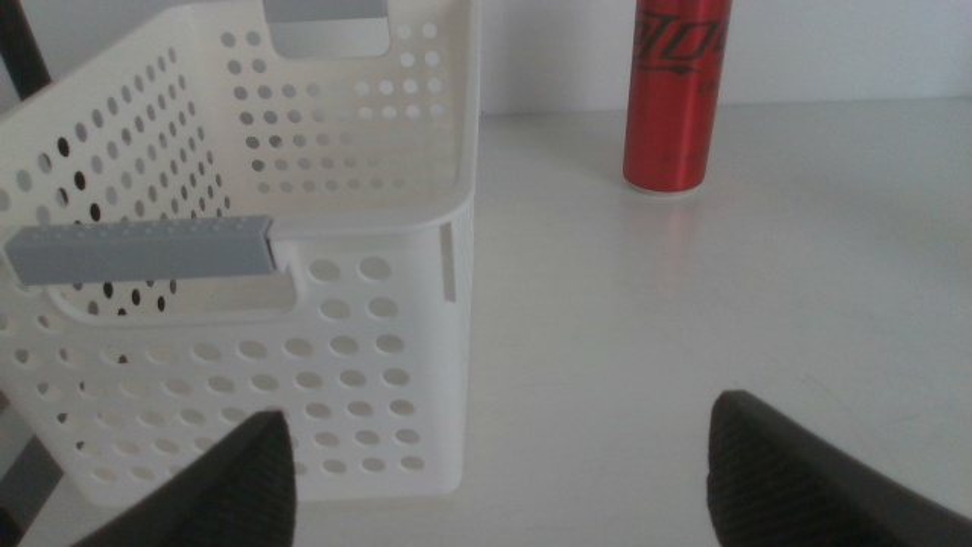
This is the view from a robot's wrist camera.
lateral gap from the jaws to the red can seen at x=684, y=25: Right by 108mm.
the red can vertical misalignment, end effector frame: Up by 57mm.
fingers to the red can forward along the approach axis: 310mm.
